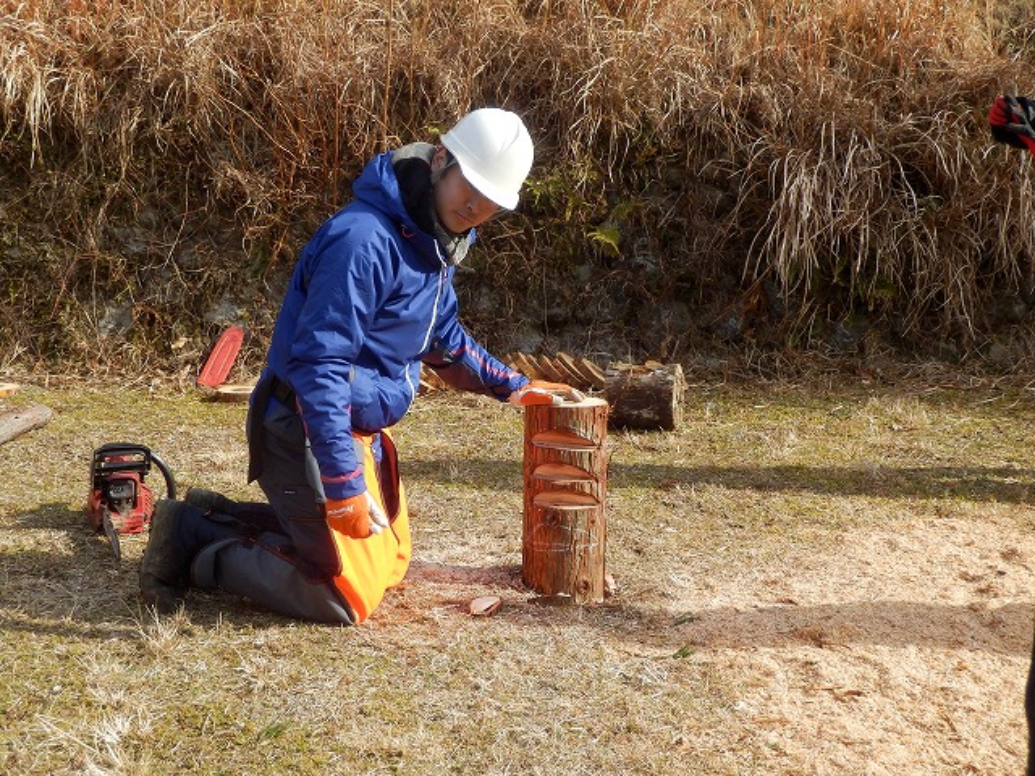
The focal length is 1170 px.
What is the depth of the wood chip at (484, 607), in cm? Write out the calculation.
Edge pixels: (468, 606), (501, 605)
True span ≈ 11.6 cm
Span in the image = √((501 - 468)² + (606 - 605)²) = 33 px
Depth = focal length · true span / span in the image = 1170 · 11.6 / 33 = 411.3 cm
